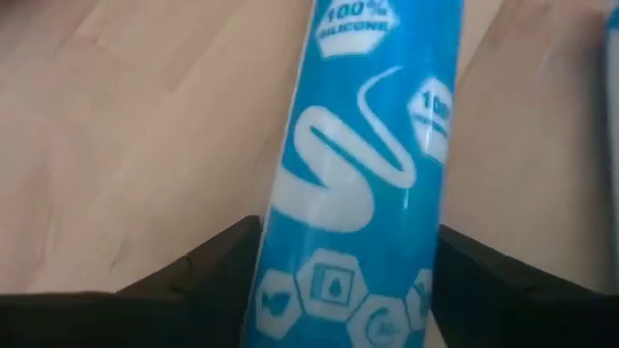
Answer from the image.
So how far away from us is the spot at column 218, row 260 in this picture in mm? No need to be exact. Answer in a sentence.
The camera is 71 mm from the spot at column 218, row 260.

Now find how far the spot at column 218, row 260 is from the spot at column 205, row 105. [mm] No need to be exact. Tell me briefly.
Somewhere around 65 mm.

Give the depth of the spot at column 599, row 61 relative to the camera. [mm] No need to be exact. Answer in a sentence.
Its depth is about 129 mm.

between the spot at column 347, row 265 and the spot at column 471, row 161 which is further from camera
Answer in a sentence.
The spot at column 471, row 161 lies farther out.

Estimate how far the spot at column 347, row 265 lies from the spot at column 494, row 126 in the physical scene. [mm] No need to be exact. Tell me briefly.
Somewhere around 89 mm.

